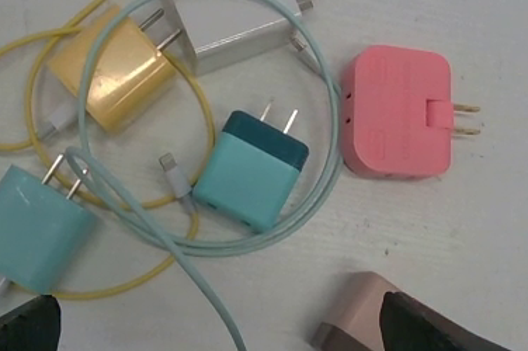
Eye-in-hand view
The distance separating the yellow charger at (132, 75) from the fingertips is 13 cm.
The forward offset of the pink adapter at (400, 127) from the gripper's fingertips along the gripper's pointing direction is 13 cm.
Only counting the approach direction, the white charger at (229, 28) is forward of the fingertip plane by 15 cm.
I need to move sideways to line up with the pink adapter at (400, 127), and the move is 8 cm to the right.
